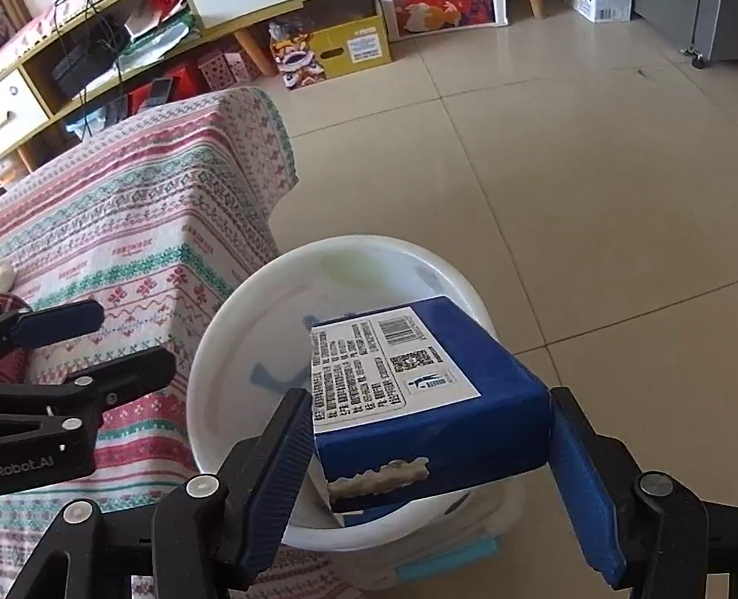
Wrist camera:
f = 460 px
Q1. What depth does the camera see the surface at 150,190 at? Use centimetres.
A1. 38.5 cm

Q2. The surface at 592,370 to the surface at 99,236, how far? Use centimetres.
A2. 55.6 cm

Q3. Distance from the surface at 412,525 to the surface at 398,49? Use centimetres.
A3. 113.3 cm

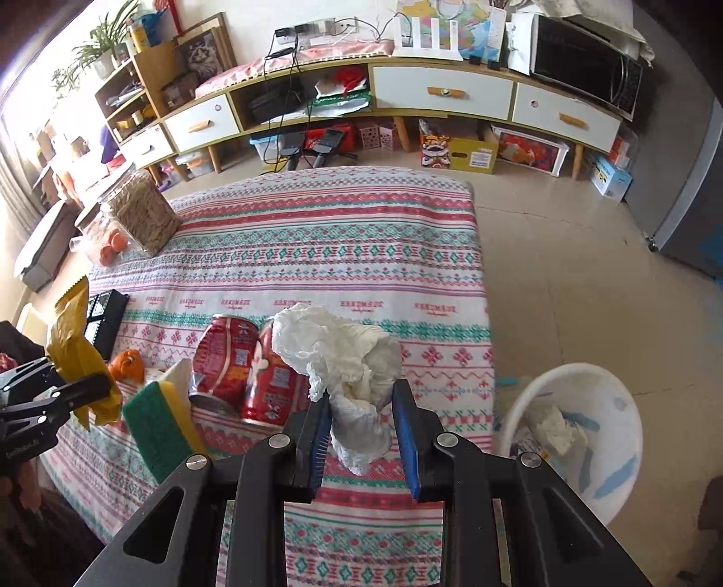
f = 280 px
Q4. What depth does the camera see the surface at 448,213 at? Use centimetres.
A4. 32.6 cm

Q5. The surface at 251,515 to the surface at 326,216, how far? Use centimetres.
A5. 33.4 cm

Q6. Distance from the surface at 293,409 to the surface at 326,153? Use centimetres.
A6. 93.1 cm

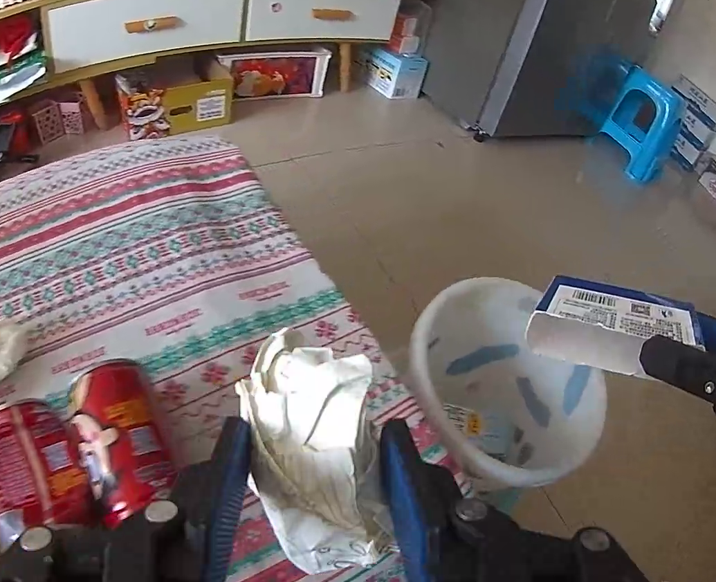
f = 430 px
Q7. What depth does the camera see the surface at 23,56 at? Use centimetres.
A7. 62.6 cm

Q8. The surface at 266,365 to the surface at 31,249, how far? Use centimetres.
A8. 28.7 cm

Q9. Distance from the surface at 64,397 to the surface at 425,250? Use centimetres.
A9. 74.6 cm

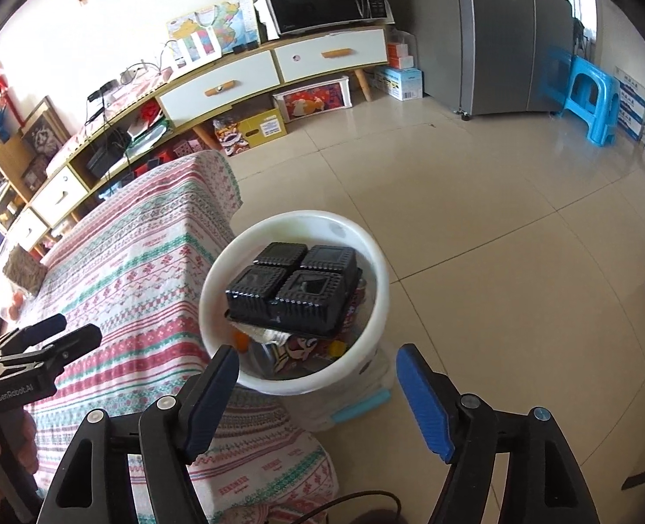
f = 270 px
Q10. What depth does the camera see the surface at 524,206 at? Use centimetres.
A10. 62.2 cm

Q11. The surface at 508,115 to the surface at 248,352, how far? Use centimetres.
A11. 144.4 cm

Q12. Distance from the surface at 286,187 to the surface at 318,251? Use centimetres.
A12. 60.4 cm

